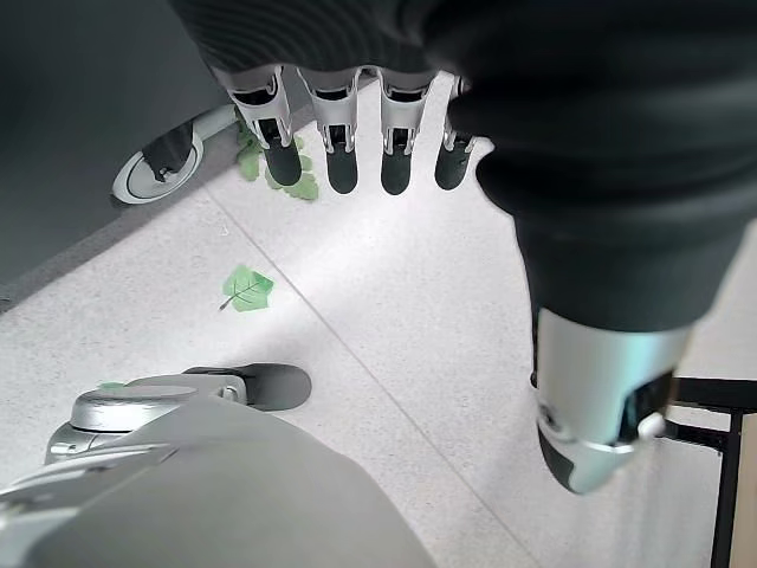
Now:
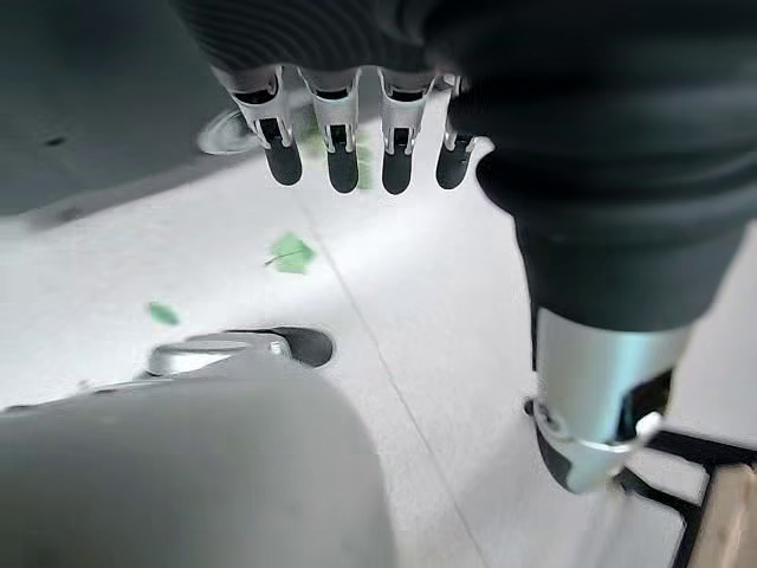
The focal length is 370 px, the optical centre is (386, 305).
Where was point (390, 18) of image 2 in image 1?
on the gripper
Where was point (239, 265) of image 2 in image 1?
[196, 315]
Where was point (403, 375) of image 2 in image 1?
[396, 384]
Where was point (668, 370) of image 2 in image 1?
on the gripper
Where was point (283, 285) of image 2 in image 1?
[245, 324]
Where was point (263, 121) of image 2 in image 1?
on the gripper
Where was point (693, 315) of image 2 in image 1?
on the gripper
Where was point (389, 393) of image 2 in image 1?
[385, 407]
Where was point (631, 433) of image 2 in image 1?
on the gripper
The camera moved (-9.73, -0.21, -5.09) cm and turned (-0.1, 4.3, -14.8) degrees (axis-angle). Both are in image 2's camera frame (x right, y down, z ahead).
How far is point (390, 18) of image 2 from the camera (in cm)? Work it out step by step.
In image 1: it moves with the camera, so can't triangulate
Depth by eye ≈ 6.6 cm
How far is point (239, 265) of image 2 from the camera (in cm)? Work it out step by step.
In image 1: (196, 315)
Lens distortion: small
Without the rotation = (196, 315) rotated by (0.1, -4.3, 14.8) degrees = (164, 260)
Disparity in x = 164 - 239 = -75 px
Pixels from centre = 164 - 386 = -222 px
Depth = (focal length × move right - pixels from centre × move ahead) / disparity = (370 × (-9.73) - (-222) × (-5.09)) / (-75) = (-3600.1 - 1129.98) / (-75) = -4730.08 / (-75) = 63.1 cm
